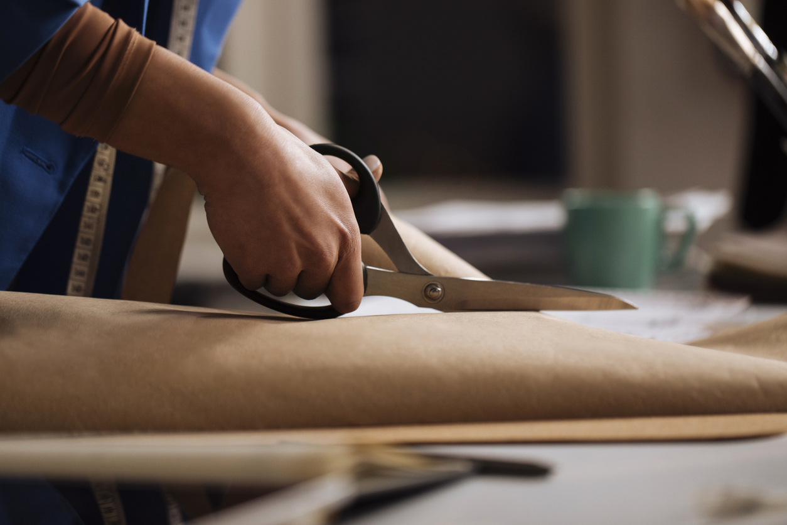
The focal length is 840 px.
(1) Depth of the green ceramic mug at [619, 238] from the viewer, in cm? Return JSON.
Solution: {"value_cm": 81.1}
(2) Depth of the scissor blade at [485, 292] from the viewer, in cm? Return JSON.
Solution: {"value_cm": 47.9}
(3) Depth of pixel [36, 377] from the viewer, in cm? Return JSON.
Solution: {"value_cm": 35.4}
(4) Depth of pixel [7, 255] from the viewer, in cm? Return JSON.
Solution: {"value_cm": 50.3}
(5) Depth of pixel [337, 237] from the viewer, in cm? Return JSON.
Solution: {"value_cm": 43.5}
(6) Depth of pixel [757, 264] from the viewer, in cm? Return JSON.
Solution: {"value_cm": 77.3}
